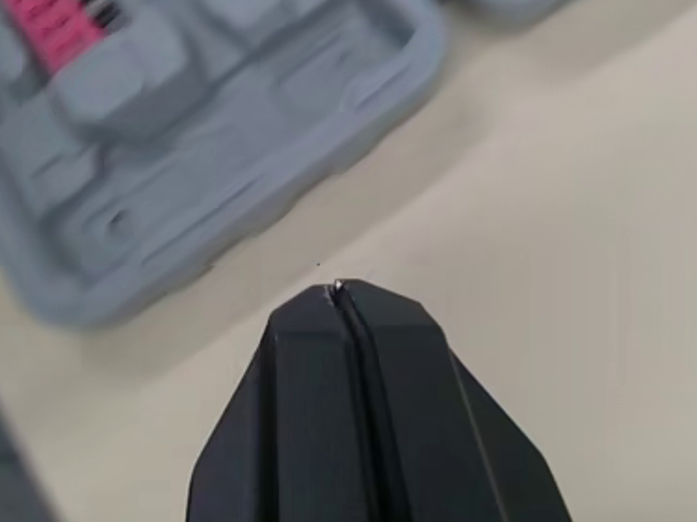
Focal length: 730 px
- Find the distance between the surface at (75, 164) and the surface at (543, 186).
- 11.9 cm
- How much is the distance from the surface at (365, 173) to the surface at (415, 483)?
- 13.4 cm
- what is distance of the surface at (413, 340) to the camera
- 7.6 cm
